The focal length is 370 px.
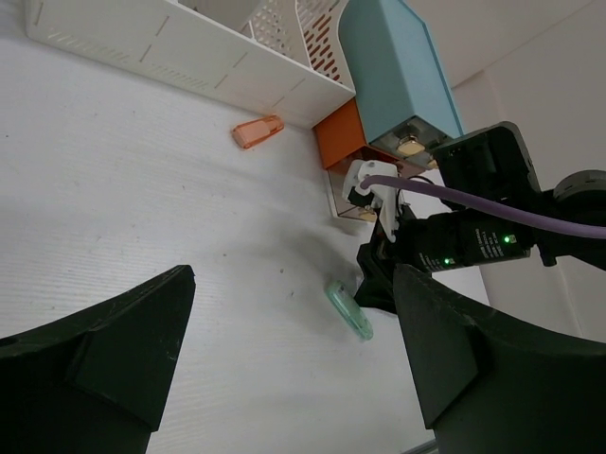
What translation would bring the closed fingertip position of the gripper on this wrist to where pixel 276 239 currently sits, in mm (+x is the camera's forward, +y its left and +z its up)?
(258, 25, 8)

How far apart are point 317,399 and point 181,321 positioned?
0.279 m

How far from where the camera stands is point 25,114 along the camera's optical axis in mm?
270

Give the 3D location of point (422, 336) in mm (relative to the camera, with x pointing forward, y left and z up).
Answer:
(114, -36, -32)

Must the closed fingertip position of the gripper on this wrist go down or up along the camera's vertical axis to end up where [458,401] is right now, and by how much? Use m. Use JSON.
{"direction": "down", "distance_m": 0.024}

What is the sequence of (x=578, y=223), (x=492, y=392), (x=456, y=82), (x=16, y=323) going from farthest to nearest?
1. (x=456, y=82)
2. (x=578, y=223)
3. (x=16, y=323)
4. (x=492, y=392)

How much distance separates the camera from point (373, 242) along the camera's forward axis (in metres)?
0.367

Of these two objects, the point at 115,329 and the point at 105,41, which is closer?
the point at 115,329

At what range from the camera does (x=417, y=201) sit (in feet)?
2.263

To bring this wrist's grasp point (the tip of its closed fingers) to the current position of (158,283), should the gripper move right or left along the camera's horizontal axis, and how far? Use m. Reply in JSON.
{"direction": "left", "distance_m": 0.041}

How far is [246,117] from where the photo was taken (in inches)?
17.31

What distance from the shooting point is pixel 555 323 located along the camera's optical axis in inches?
27.47

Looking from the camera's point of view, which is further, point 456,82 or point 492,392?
point 456,82

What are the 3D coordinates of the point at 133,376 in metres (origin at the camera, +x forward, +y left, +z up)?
(0.099, 0.046, -0.039)

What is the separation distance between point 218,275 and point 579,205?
30.4cm

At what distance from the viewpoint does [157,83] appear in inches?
14.33

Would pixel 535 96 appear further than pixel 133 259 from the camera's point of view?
Yes

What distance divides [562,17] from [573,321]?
2.004ft

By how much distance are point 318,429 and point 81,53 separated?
40.4 cm

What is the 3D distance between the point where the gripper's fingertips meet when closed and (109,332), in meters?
0.075

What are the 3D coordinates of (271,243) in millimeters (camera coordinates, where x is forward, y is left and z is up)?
(399, 37, -12)

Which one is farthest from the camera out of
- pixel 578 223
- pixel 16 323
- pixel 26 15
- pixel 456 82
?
pixel 456 82

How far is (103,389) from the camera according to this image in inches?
3.32

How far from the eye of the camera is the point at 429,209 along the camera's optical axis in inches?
28.26

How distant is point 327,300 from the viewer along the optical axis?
0.430 meters

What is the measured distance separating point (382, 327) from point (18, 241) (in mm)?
397

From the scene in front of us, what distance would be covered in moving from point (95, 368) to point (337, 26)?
51.2 cm
